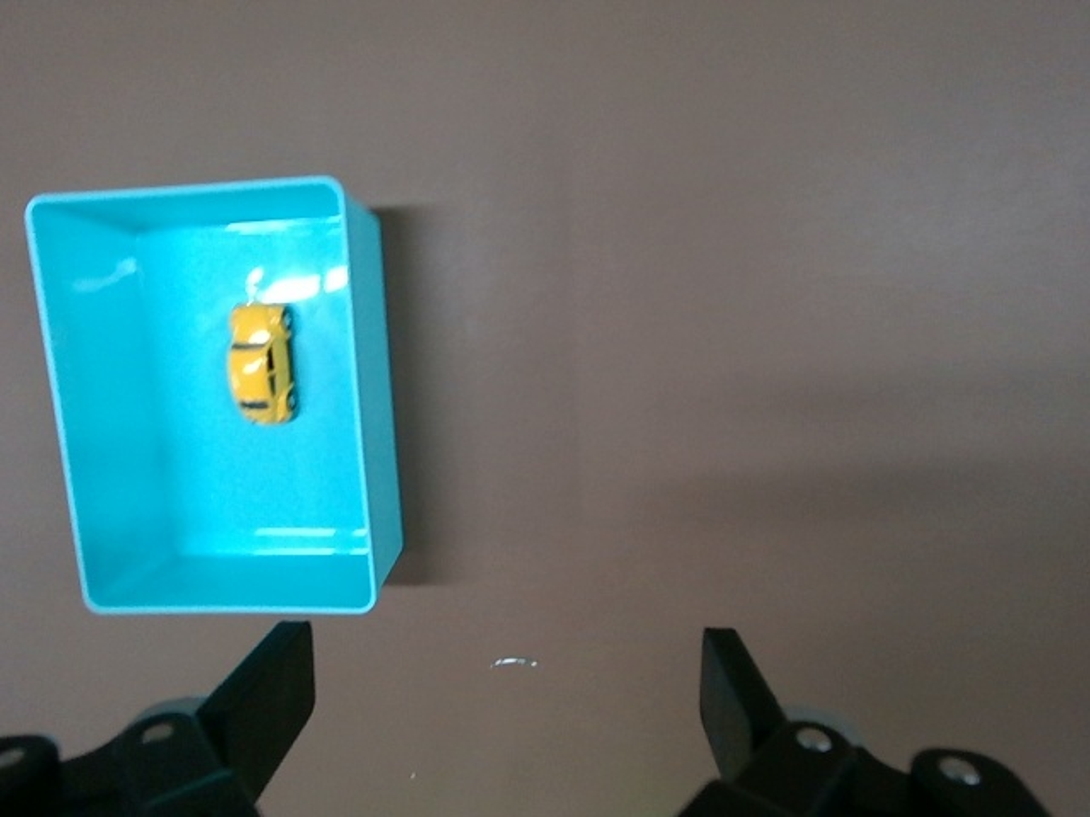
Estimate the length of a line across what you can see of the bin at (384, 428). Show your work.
True span ≈ 25.5 cm
Opposite edges: (57, 415), (390, 390)
Span in pixels = √((390 − 57)² + (415 − 390)²) = 334 px
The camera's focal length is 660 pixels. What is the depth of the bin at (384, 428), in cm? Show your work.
Depth = focal length × true span ÷ span in pixels = 660 × 25.5 ÷ 334 = 50.4 cm
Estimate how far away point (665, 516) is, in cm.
57.7
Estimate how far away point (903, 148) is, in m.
0.518
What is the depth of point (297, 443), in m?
0.595
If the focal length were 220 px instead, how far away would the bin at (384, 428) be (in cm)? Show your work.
Depth = focal length × true span ÷ span in pixels = 220 × 25.5 ÷ 334 = 16.8 cm
